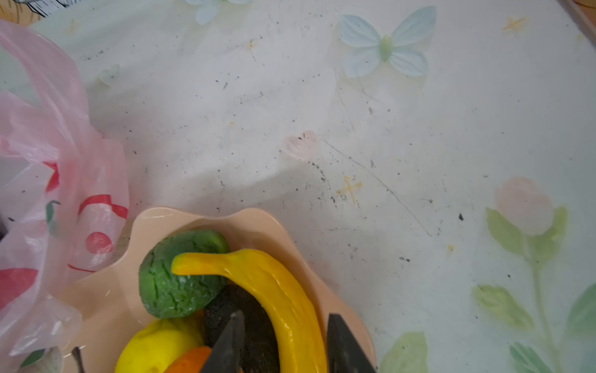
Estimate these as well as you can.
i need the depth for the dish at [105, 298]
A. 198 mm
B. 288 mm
A

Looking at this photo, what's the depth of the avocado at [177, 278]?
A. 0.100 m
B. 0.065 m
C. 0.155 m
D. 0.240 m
C

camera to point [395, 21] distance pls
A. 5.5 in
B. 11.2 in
B

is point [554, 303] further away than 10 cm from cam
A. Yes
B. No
A

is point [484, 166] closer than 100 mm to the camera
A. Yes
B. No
B

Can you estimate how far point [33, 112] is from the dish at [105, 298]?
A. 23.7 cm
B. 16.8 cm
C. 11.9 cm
B

